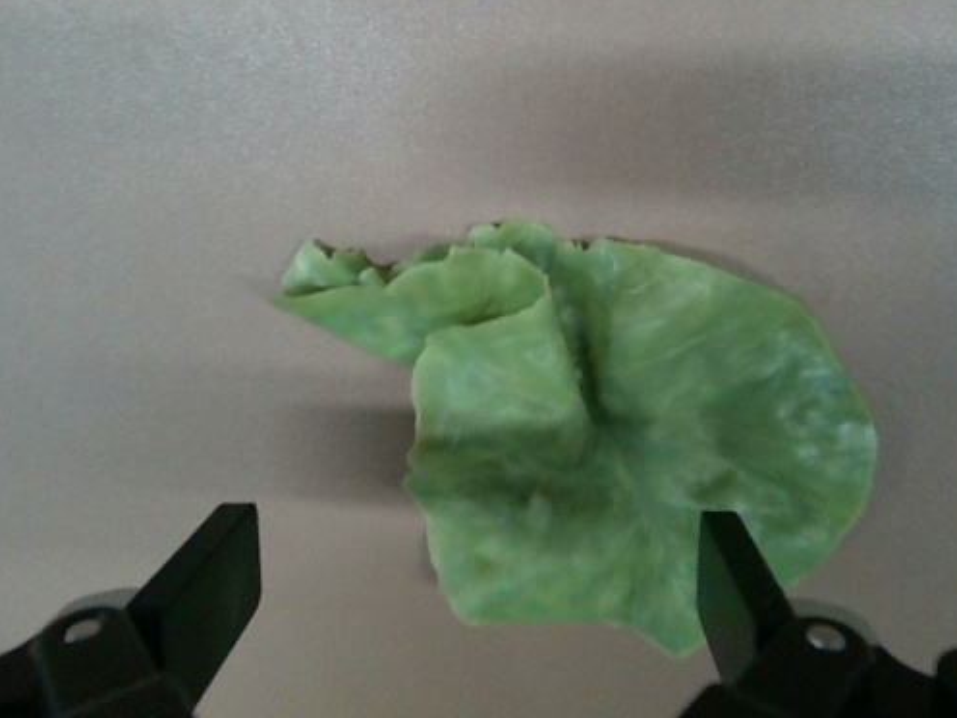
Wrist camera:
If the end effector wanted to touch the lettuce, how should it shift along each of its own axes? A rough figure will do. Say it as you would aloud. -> Right: three centimetres / up: two centimetres / forward: two centimetres.
